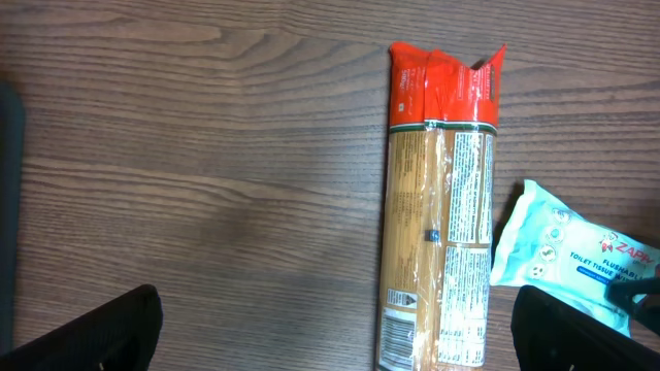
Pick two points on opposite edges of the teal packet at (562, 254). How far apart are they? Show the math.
Real size ≈ 9.6 cm
Opposite edges: (505, 229), (622, 281)
Apparent size = √((622 − 505)² + (281 − 229)²) = 128 px
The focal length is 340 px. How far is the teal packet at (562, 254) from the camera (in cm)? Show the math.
Depth = focal length × real size / apparent size = 340 × 9.6 / 128 = 25.5 cm
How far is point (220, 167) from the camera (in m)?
0.274
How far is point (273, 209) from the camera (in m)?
0.273
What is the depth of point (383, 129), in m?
0.274
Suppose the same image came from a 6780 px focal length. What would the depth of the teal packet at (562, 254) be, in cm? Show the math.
Depth = focal length × real size / apparent size = 6780 × 9.6 / 128 = 508.5 cm
